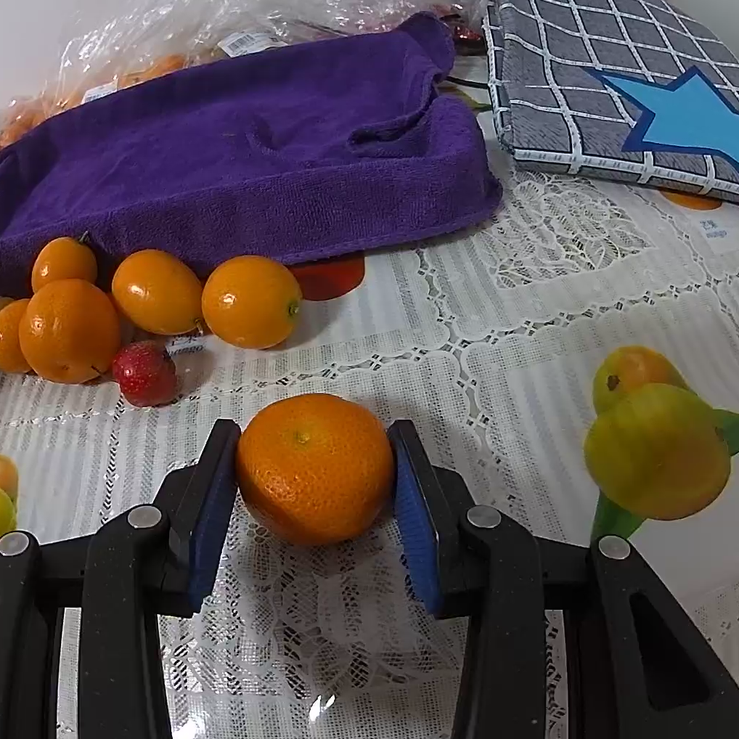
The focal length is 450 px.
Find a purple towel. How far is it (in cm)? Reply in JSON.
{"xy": [319, 150], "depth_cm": 23.2}
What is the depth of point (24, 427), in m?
0.16
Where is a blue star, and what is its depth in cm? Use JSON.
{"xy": [669, 114], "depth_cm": 18.2}
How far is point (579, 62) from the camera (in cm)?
23.2
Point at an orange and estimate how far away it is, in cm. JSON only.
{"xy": [314, 458], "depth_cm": 9.9}
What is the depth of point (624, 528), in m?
0.09
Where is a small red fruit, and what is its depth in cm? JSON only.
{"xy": [141, 366], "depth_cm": 14.3}
